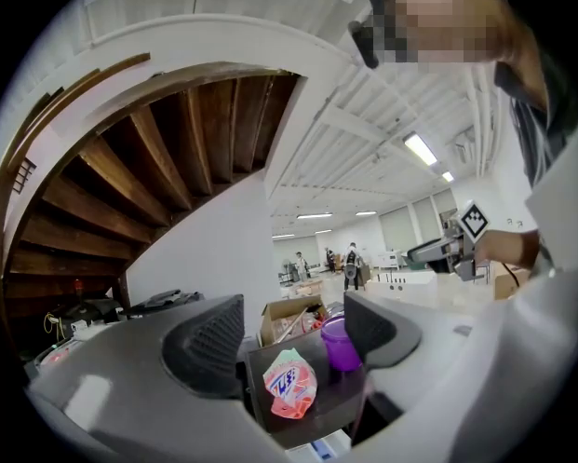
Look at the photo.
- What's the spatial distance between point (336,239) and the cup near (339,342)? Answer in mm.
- 6584 mm
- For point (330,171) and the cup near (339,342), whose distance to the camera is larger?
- Point (330,171)
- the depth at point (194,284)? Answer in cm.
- 122.4 cm
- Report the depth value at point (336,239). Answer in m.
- 6.607 m
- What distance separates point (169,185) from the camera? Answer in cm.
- 81.5 cm
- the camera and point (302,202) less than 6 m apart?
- Yes
